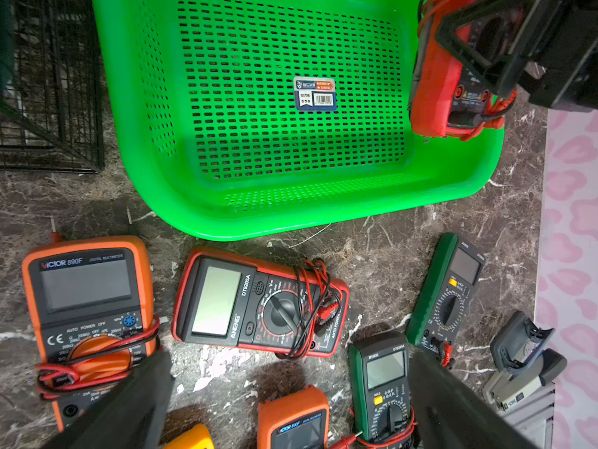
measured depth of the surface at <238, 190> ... 257 mm
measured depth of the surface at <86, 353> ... 194 mm
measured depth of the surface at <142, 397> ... 73 mm
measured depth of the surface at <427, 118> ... 222 mm
